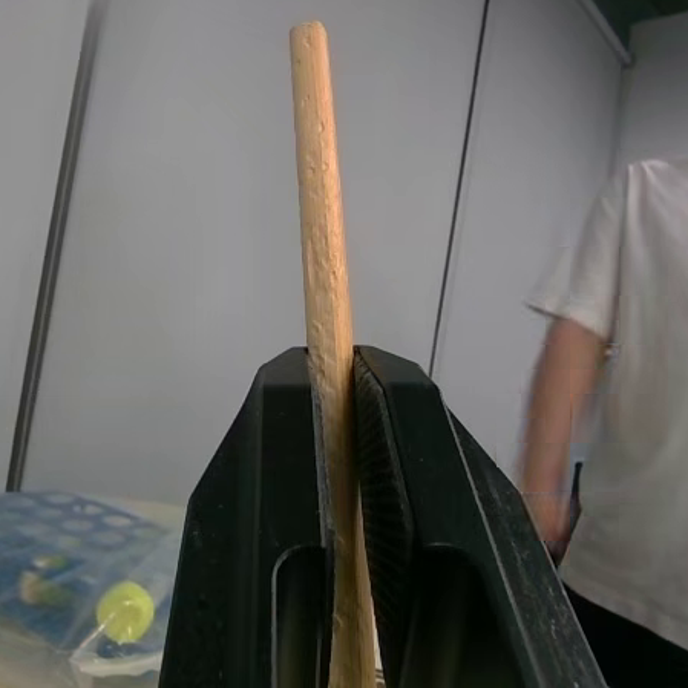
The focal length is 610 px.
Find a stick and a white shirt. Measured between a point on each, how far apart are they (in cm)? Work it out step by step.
Stick: at (322, 213), depth ≈ 9.8 cm
White shirt: at (665, 281), depth ≈ 82.8 cm
Difference in the image plane ≈ 53.6 cm
Depth difference = 82.8 - 9.8 = 73.0 cm
Straight-line distance = sqrt(difference in the image plane^2 + depth difference^2) = sqrt(53.6^2 + 73.0^2) = 90.6 cm
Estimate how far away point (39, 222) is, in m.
0.911
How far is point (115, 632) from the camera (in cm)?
35.7
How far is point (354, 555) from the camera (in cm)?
8.6
